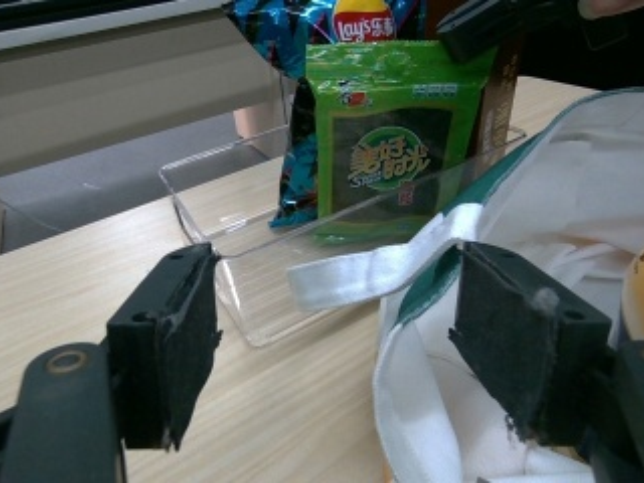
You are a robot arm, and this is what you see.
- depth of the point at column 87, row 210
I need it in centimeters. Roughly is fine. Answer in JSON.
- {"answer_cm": 178}
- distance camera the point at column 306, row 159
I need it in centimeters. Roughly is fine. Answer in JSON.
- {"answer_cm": 35}
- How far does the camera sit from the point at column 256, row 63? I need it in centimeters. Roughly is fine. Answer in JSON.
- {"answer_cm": 160}
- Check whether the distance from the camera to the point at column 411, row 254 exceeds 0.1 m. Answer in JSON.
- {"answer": true}
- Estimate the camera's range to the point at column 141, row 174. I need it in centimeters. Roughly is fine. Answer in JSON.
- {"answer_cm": 202}
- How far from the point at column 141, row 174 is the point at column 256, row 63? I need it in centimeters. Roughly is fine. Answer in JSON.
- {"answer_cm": 82}
